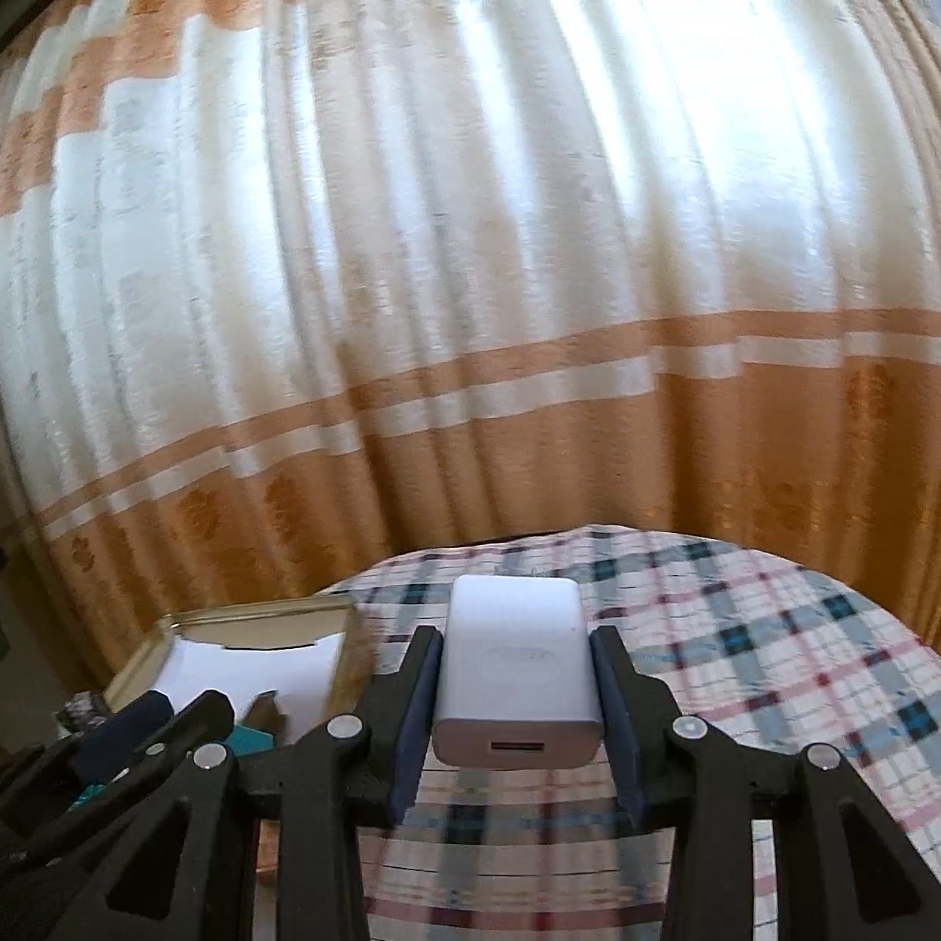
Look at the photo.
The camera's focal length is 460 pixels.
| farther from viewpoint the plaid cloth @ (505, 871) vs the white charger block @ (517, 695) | the plaid cloth |
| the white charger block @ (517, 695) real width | 3.6 centimetres |
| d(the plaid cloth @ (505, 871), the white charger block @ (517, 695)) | 14.3 centimetres |
